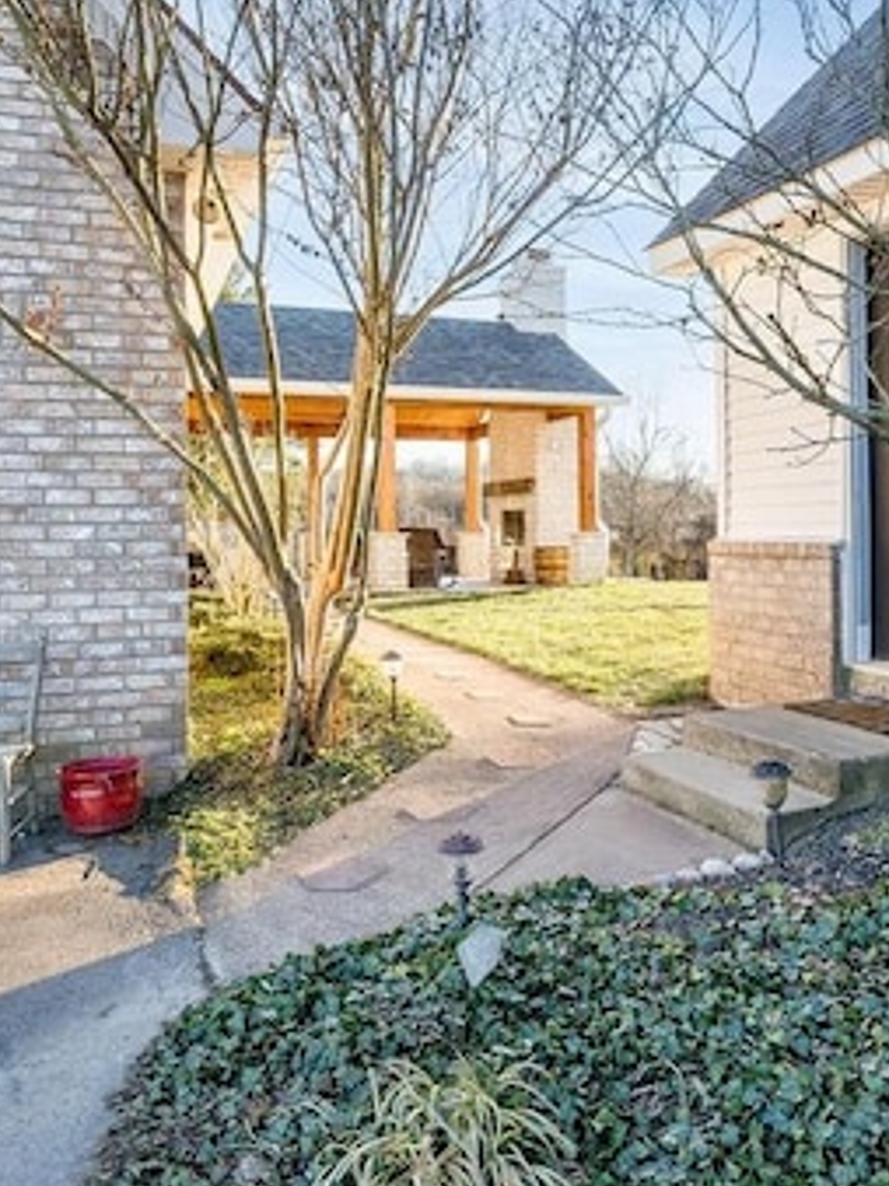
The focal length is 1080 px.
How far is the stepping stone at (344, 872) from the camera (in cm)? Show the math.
Endpoints: (304, 890), (386, 863)
Actual size: about 33.4 cm
Size in the image = sqrt((386 - 304)^2 + (890 - 863)^2) = 86 px
Distance from the camera = focal length * actual size / size in the image = 1080 * 33.4 / 86 = 419.4 cm
